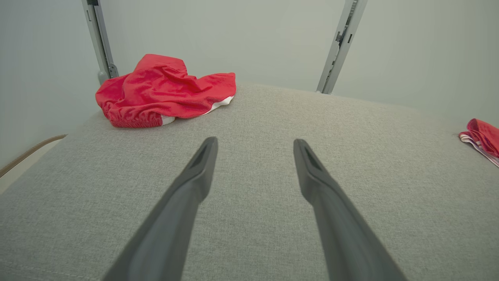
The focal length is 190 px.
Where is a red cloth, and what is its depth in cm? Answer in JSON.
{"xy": [154, 92], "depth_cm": 32.3}
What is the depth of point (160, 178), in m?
0.236
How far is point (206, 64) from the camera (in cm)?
86.4
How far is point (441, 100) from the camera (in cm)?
88.1
